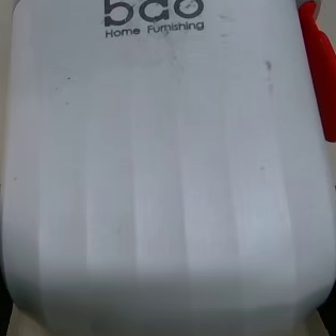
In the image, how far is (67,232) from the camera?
66 mm

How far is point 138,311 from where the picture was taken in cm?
6.4

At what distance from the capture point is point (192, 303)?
6.4cm

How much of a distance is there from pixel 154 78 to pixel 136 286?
0.119ft

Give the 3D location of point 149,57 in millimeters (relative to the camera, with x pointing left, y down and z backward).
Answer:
(3, -20, -78)

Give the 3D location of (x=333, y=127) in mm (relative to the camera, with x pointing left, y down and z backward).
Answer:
(-36, -9, -96)

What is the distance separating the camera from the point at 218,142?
0.236 ft

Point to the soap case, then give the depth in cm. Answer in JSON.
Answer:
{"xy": [168, 158], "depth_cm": 7.1}

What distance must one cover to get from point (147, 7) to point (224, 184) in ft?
0.13

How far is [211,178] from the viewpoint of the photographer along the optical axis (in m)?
0.07

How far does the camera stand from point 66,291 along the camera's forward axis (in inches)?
2.53

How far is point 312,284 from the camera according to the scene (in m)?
0.07

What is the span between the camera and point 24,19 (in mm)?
83

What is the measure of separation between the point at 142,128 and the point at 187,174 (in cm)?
1.1
